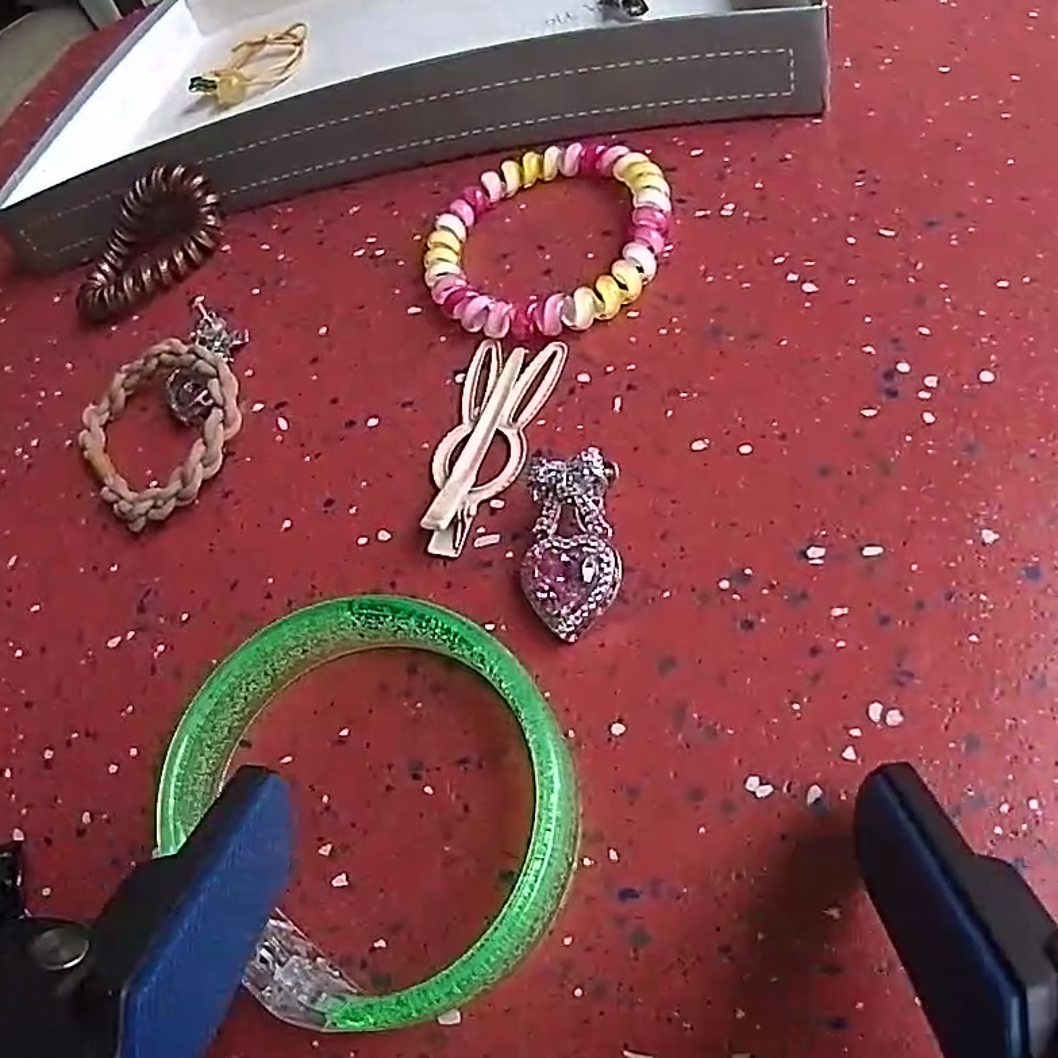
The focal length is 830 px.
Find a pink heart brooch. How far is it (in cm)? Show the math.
Position in the image: (573, 556)
Endpoints: (570, 456), (570, 642)
Span in the image = 642 - 456 = 186 px
True span ~ 3.3 cm
Distance = focal length * true span / span in the image = 830 * 3.3 / 186 = 14.7 cm
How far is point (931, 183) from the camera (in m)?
0.19
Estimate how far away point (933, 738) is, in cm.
12.6
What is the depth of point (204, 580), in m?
0.17
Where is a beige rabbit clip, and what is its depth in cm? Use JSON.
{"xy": [485, 447], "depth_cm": 16.8}
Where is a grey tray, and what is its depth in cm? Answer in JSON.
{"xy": [458, 107], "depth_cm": 21.4}
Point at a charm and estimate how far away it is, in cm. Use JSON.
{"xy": [161, 434], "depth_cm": 19.8}
